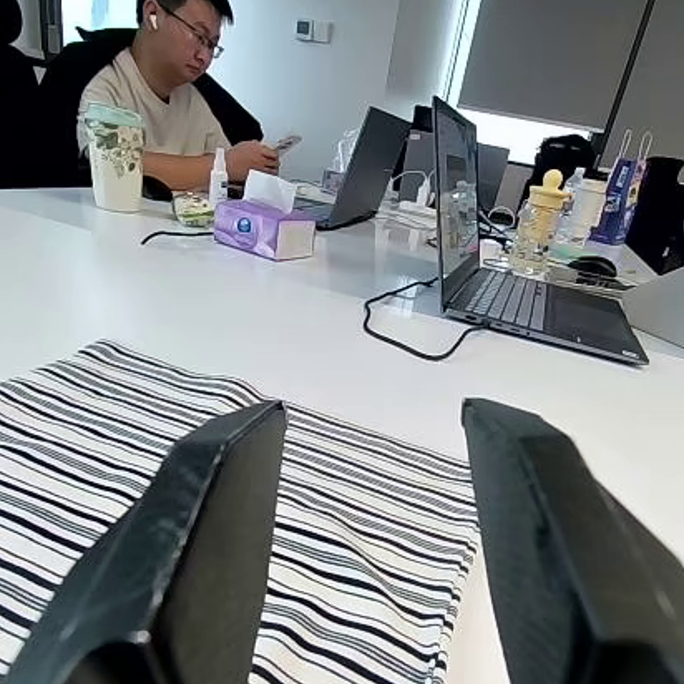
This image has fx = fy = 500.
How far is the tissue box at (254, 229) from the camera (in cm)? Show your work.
True span: about 15.3 cm
Edges: (214, 221), (313, 241)
Span in pixels = sqrt((313 - 214)^2 + (241 - 221)^2) = 101 px
Distance from the camera = focal length * true span / span in pixels = 500 * 15.3 / 101 = 75.7 cm
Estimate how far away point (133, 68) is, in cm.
118.8
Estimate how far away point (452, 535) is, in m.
0.277
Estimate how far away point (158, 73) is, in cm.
120.8
